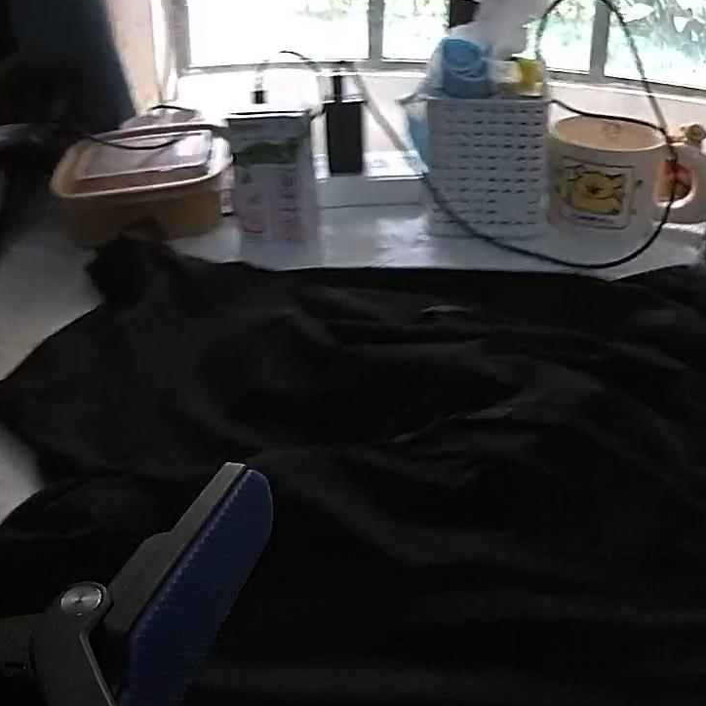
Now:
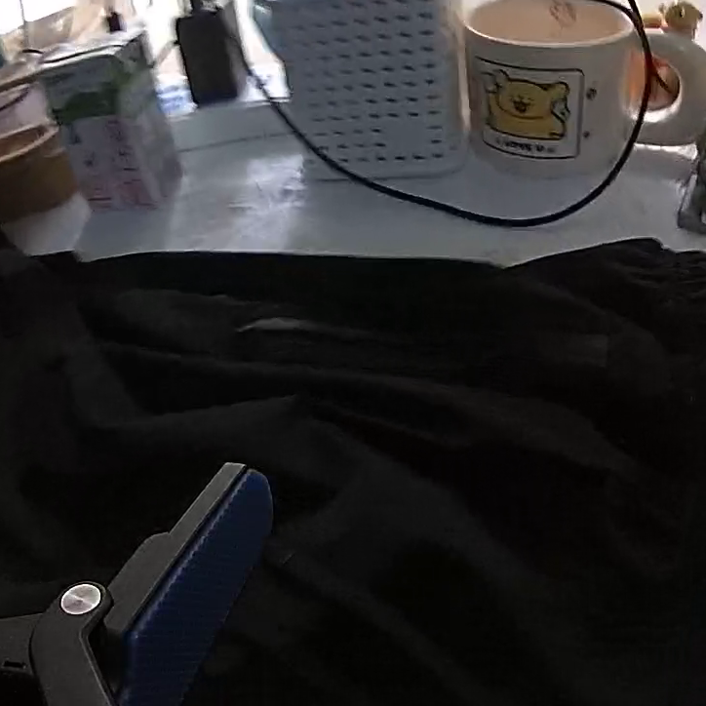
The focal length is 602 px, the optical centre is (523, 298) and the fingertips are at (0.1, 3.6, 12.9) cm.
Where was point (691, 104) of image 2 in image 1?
[701, 196]
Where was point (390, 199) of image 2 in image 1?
[498, 249]
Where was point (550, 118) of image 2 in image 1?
[612, 199]
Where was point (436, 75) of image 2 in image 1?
[538, 165]
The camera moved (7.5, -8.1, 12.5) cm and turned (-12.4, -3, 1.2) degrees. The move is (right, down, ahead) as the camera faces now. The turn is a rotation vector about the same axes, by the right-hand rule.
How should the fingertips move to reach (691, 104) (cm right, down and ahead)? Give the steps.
Same point in image 1: (701, 196)
Lens distortion: large, but it mostly cancels out here
Corrected for the turn = (701, 196) rotated by (12.4, 3, -1.2) degrees = (745, 47)
Disparity in y = 47 - 104 = -57 px
Pixels from centre = 47 - 298 = -251 px
Depth = (focal length * move down - pixels from centre * move ahead) / disparity = (602 * (-8.1) - (-251) * 12.5) / (-57) = (-4876.2 - (-3137.5)) / (-57) = -1738.7 / (-57) = 30.5 cm
Right of the camera ~ 9.1 cm
Down from the camera ~ -10.5 cm
Offset = (right, down, depth) - fingertips = (9.1, -10.5, 30.5) - (0.1, 3.6, 12.9) = (9.0, -14.1, 17.6) cm
If I closed now, would that point be between the fingertips? no
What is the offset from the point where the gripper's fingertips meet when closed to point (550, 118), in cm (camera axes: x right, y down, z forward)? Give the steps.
Same point in image 1: (612, 199)
Lens distortion: small
Corrected for the turn = (612, 199) rotated by (12.4, 3, -1.2) degrees = (648, 54)
Disparity in x = 648 - 550 = 98 px
Pixels from centre = 648 - 523 = 125 px
Depth = (focal length * move right - pixels from centre * move ahead) / disparity = (602 * 7.5 - 125 * 12.5) / 98 = (4515 - 1562.5) / 98 = 2952.5 / 98 = 30.1 cm
Right of the camera ~ 1.4 cm
Down from the camera ~ -9.4 cm
Offset = (right, down, depth) - fingertips = (1.4, -9.4, 30.1) - (0.1, 3.6, 12.9) = (1.3, -13.0, 17.2) cm
If I closed now, would that point be between the fingertips? no
